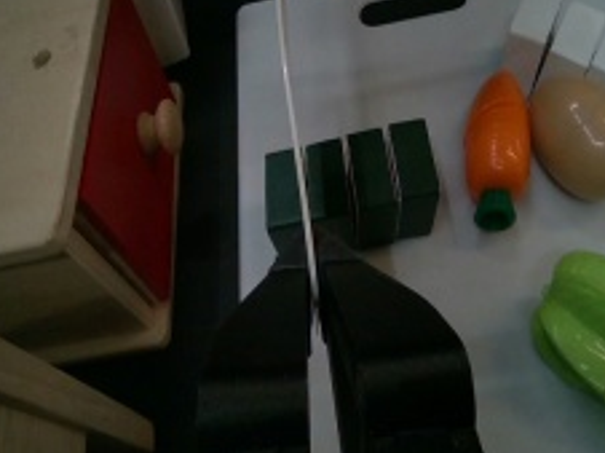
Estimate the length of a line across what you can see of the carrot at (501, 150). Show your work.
True size ~ 2.9 cm
Endpoints: (467, 150), (528, 150)
Apparent size = 528 - 467 = 61 px
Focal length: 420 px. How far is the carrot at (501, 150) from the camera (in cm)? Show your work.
Depth = focal length * true size / apparent size = 420 * 2.9 / 61 = 20.0 cm
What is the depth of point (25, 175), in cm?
15.5
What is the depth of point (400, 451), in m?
0.070
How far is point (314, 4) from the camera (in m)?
0.314
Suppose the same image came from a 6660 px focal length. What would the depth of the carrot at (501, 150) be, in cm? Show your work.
Depth = focal length * true size / apparent size = 6660 * 2.9 / 61 = 316.6 cm
